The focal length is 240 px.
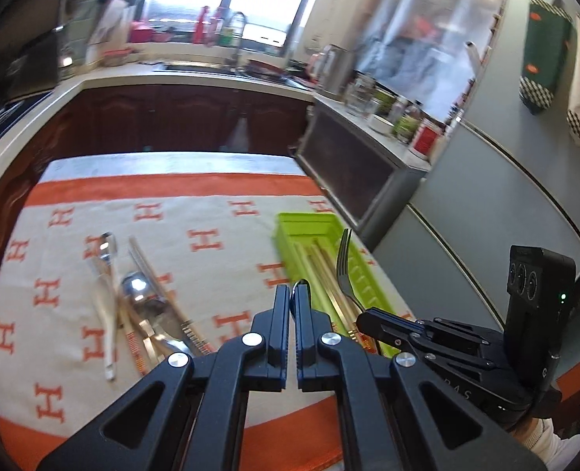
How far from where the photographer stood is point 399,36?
853 mm

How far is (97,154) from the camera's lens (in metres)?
0.746

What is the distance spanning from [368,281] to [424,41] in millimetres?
1229

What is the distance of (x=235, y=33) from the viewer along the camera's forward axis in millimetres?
1036

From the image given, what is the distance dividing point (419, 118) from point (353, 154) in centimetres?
36.0

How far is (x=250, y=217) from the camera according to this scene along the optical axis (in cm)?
41.8

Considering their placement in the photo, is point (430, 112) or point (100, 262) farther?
point (430, 112)

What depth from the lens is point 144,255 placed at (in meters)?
0.293

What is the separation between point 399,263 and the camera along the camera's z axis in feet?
2.499

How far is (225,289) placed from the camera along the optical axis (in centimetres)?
30.5

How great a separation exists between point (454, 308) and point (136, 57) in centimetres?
177.3

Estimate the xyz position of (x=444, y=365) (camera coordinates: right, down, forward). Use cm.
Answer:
(8.4, 7.3, 9.7)

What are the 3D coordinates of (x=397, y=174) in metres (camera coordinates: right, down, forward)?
(0.353, -0.198, 0.720)

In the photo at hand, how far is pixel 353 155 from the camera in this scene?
0.882 meters

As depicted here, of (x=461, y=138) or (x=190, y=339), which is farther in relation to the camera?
(x=461, y=138)

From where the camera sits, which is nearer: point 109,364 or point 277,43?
point 109,364

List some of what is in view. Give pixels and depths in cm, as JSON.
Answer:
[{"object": "desk", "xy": [220, 222], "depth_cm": 38.6}, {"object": "green tray", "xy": [322, 253], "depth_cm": 40.4}]

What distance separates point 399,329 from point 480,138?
2.045 ft
